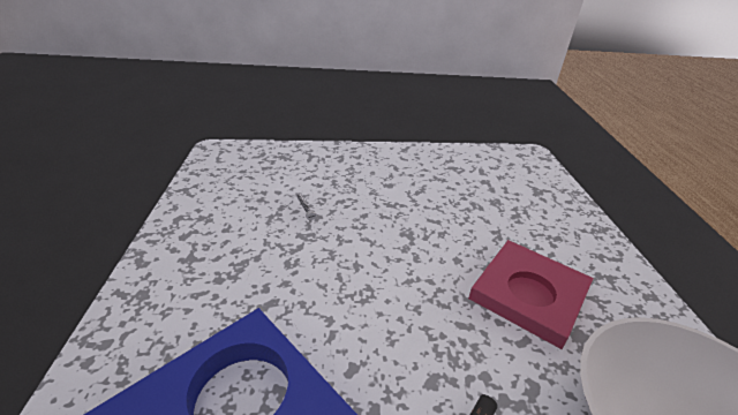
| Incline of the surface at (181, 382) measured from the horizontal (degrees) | 0 |
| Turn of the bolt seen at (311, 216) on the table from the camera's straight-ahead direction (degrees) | 28 |
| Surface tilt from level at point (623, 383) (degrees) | 20 |
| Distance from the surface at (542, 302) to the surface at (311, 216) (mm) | 198 |
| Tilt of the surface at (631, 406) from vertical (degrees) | 90 |
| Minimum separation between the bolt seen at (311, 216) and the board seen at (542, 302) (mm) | 148 |
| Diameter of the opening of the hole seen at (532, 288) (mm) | 33 |
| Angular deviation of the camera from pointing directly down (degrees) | 54 |
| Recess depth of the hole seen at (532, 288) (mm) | 7 |
